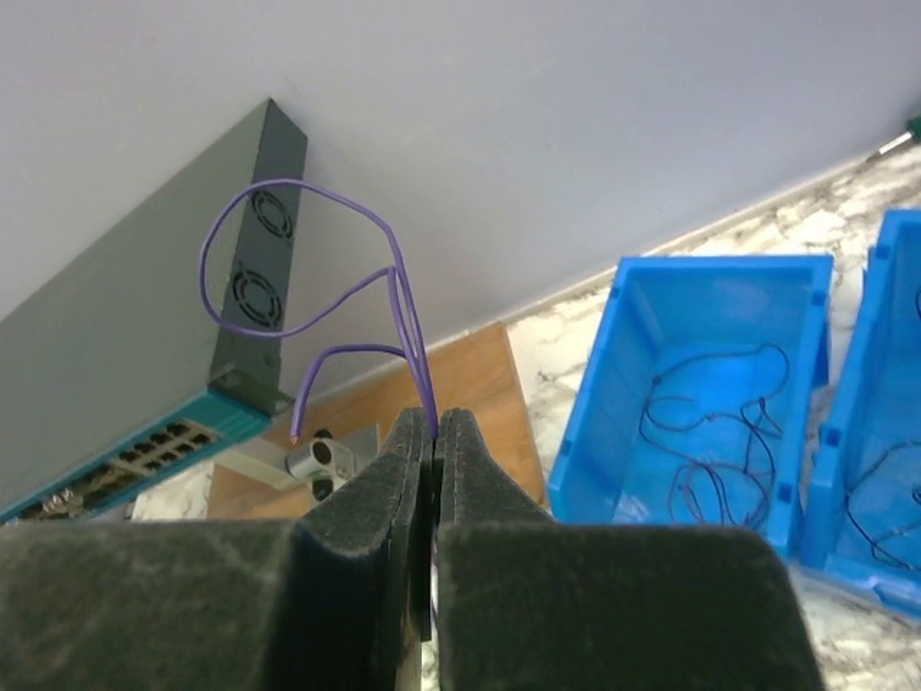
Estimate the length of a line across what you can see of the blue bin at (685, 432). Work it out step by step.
Actual span ≈ 14.7 cm
Edge pixels: (586, 371), (809, 407)
Span in pixels = √((809 − 586)² + (407 − 371)²) = 226 px
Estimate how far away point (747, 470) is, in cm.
43.7
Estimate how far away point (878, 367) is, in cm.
39.8
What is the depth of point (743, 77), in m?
0.469
